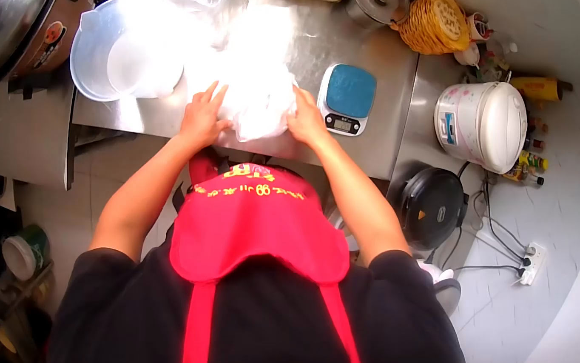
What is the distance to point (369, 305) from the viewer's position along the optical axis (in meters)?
0.225

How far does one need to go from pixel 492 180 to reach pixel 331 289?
1044 millimetres

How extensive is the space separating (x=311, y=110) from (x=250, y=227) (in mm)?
341

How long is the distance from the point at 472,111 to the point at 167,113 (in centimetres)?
82.8

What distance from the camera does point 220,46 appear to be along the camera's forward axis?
584 millimetres

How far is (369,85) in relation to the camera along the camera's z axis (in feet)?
2.189

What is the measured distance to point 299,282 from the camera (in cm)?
24.4

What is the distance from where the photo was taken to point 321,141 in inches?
20.93

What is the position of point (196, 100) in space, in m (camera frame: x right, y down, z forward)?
(-0.204, -0.178, 0.526)

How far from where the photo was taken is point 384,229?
0.411 meters

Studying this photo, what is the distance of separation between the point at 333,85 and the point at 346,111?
76 mm

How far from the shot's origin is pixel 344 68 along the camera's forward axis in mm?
650

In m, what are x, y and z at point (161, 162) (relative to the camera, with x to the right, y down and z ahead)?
(-0.228, -0.034, 0.422)

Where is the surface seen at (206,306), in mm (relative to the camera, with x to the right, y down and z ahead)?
(-72, 107, 197)

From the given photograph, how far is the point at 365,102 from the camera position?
67.5 centimetres

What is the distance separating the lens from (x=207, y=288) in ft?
0.703
